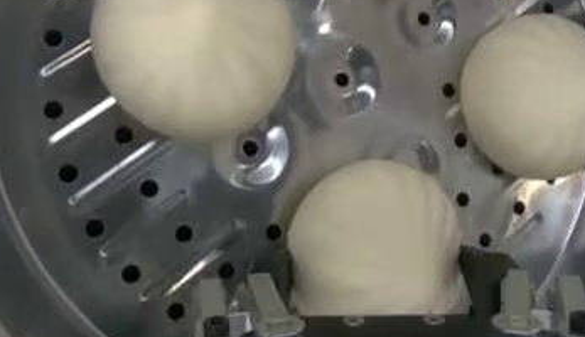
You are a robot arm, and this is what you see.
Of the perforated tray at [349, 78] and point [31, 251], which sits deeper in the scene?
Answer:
The perforated tray at [349, 78]
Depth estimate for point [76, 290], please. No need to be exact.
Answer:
0.22 m
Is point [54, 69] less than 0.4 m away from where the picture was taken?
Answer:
Yes
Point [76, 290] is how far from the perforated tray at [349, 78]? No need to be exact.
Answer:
0.14 m
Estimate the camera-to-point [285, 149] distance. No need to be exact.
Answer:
0.24 m
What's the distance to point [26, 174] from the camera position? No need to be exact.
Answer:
0.22 m
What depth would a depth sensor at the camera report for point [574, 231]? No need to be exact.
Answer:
0.26 m
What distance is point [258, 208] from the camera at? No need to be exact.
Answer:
0.24 m
